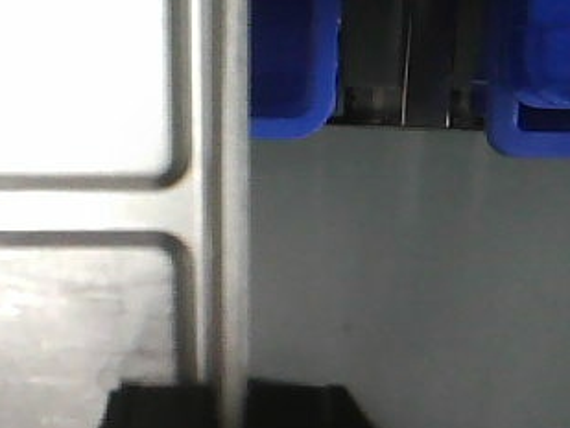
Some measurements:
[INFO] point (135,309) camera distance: 5 inches.
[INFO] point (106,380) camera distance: 5 inches.
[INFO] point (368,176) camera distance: 45 inches.
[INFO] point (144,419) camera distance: 4 inches.
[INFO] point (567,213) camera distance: 38 inches.
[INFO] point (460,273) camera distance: 37 inches.
